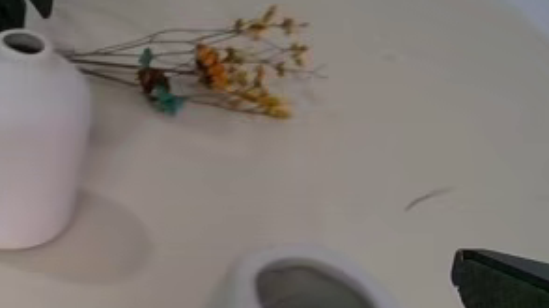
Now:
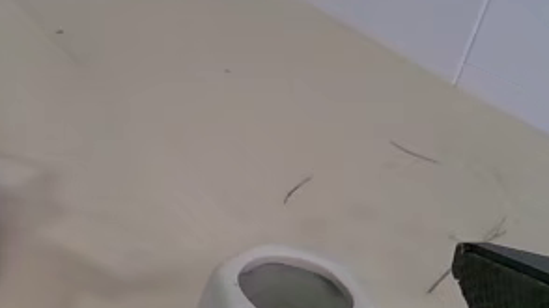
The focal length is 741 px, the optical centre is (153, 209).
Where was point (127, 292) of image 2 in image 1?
[204, 262]
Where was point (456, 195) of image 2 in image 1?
out of view
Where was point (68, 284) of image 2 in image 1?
[146, 239]
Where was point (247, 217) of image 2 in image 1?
[359, 216]
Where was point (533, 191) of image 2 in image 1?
out of view
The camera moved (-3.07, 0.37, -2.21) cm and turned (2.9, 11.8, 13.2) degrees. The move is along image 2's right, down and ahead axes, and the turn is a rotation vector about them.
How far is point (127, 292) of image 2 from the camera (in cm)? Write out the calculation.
Same point in image 1: (204, 262)
Lens distortion: small
With the camera's turn undone = (204, 262) rotated by (-2.9, -11.8, -13.2) degrees = (67, 305)
Shift in x = 67 − 127 = -60 px
Pixels from centre = 67 − 153 = -86 px
Depth = (focal length × move right − pixels from centre × move ahead) / shift = (741 × (-3.07) − (-86) × (-2.21)) / (-60) = (-2274.87 − 190.06) / (-60) = -2464.93 / (-60) = 41.1 cm
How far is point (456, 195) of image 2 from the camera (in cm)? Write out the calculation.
Same point in image 1: out of view, so can't triangulate
Depth by eye ≈ 57.8 cm
